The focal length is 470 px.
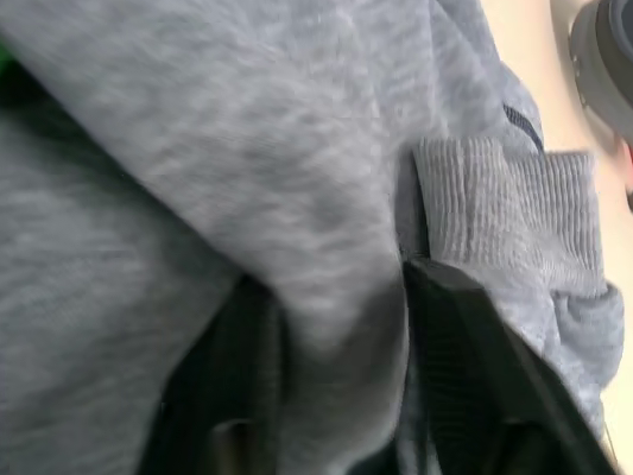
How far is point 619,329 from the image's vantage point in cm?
16.0

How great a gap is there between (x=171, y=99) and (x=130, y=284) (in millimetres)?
33

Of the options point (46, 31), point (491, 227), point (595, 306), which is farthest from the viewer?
point (595, 306)

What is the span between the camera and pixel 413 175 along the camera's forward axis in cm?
12.1

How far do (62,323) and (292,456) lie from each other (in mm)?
47

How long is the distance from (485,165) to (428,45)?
4.1 centimetres

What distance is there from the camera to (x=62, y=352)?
7.5cm

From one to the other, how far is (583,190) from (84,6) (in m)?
0.14

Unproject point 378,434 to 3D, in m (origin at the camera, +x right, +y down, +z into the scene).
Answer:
(0.012, 0.038, 0.091)

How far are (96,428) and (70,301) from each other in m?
0.02

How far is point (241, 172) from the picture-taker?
0.07 metres

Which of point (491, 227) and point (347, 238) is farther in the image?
point (491, 227)

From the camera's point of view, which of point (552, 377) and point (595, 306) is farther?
point (595, 306)

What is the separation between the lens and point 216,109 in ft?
0.24

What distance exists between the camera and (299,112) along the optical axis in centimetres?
7.9

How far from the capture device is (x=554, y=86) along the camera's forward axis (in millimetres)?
349

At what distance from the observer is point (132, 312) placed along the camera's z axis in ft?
0.26

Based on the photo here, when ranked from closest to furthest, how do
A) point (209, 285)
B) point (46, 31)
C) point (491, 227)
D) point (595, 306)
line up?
point (46, 31) < point (209, 285) < point (491, 227) < point (595, 306)

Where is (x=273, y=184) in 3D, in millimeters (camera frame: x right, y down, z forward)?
(-7, -9, 77)

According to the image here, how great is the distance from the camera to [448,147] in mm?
118

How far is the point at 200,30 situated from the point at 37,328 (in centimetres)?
5.4

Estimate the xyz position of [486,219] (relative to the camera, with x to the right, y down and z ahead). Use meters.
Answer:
(0.042, -0.005, 0.116)
